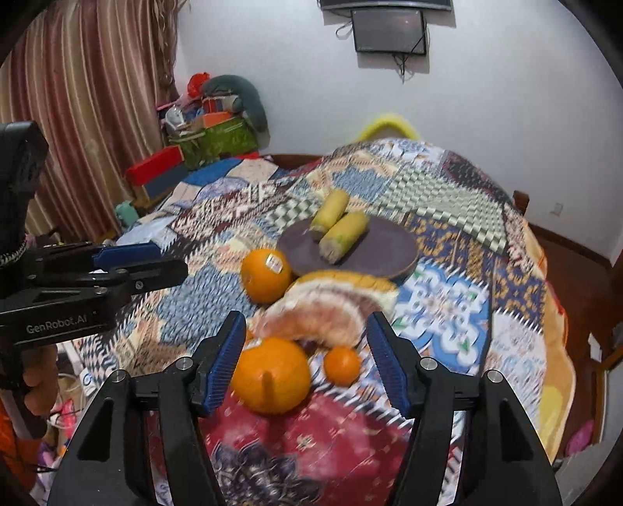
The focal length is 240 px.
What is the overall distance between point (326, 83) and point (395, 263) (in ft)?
4.612

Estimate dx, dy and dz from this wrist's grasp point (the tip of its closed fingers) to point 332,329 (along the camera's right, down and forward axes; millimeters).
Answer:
(23, 24, 71)

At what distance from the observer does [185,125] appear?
1399 mm

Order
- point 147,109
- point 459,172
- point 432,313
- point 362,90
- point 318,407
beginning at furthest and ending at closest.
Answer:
point 147,109 → point 362,90 → point 459,172 → point 432,313 → point 318,407

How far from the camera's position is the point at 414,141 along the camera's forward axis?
22.38 inches

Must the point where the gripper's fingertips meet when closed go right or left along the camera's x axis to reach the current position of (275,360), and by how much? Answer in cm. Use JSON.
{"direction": "left", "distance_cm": 2.2}

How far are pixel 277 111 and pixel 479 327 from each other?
171.3 cm

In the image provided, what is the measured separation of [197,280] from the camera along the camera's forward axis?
0.292 m

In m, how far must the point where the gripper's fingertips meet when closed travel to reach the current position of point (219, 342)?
0.054

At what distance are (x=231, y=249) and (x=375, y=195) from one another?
0.293m

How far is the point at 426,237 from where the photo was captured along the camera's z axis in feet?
1.081

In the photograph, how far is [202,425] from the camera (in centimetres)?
15.6

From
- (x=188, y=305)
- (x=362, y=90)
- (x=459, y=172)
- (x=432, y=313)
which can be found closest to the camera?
(x=432, y=313)

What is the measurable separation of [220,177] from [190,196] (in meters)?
0.165

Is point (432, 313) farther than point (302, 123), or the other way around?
point (302, 123)

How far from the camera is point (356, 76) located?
107.7cm

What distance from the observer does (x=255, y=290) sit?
25.3 centimetres

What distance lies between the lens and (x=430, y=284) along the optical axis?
10.00 inches

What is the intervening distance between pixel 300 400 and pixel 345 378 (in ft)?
0.137

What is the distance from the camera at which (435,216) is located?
14.05 inches

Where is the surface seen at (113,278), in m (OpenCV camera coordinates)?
(-0.096, 0.010, 0.093)

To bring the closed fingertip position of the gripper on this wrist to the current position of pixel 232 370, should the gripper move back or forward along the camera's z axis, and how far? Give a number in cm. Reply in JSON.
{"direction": "back", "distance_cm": 4.0}

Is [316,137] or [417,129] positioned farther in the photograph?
[316,137]

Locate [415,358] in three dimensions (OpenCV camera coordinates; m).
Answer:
(0.042, 0.038, 0.078)

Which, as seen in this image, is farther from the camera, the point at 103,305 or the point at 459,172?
the point at 459,172

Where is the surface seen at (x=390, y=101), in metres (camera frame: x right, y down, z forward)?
(0.492, -0.900, 1.100)

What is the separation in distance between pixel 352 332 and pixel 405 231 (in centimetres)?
19.7
